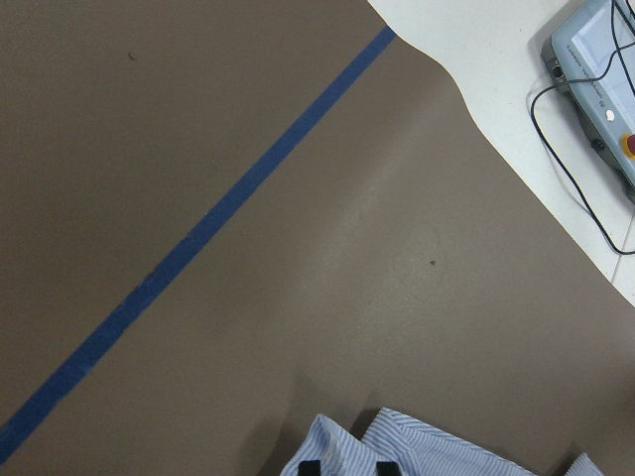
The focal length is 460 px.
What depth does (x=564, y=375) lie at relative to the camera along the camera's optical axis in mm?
336

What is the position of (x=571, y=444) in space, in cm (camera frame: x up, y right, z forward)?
(-14.5, 18.0, 32.6)

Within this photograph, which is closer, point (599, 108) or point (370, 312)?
point (370, 312)

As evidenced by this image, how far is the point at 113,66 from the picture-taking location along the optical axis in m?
0.228

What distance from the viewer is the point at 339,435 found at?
0.715ft

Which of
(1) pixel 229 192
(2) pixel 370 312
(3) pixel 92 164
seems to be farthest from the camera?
(2) pixel 370 312

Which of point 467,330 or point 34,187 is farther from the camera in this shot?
point 467,330

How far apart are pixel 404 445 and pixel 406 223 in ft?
0.431

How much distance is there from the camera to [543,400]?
321 mm

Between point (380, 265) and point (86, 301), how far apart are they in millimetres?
159

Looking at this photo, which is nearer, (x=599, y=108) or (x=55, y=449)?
(x=55, y=449)

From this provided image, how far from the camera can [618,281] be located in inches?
22.69

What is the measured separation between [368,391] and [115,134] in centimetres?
18.8

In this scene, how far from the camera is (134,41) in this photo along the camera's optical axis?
23.6 centimetres

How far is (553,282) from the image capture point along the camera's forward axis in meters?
0.352

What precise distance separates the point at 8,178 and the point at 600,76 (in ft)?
2.163

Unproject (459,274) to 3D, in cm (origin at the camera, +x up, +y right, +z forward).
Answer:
(-2.2, 9.5, 30.8)

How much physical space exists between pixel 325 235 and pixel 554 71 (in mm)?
493

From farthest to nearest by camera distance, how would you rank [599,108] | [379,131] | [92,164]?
[599,108], [379,131], [92,164]

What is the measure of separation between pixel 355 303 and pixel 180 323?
99 mm

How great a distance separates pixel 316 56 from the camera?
0.289 meters

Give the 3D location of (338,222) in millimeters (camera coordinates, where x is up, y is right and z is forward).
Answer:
(11, 12, 271)

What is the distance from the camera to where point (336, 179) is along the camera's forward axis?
0.907 feet
